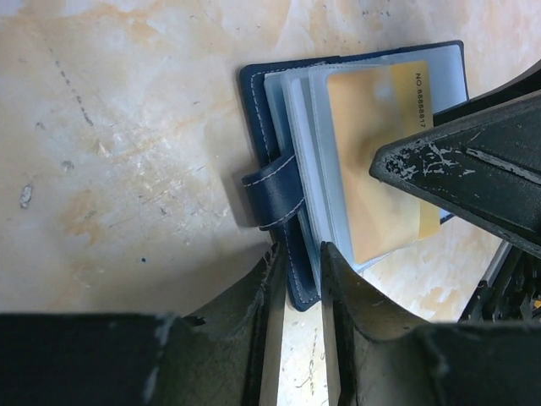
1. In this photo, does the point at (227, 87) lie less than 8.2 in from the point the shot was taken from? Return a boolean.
True
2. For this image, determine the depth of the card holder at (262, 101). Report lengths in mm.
139 mm or so.
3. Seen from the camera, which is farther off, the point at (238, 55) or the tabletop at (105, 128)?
The point at (238, 55) is the more distant one.
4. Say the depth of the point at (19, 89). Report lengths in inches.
Roughly 3.9 in from the viewpoint.
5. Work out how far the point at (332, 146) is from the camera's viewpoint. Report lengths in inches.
Looks like 5.8 in.
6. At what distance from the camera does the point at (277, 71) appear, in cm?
That's 14.3 cm.
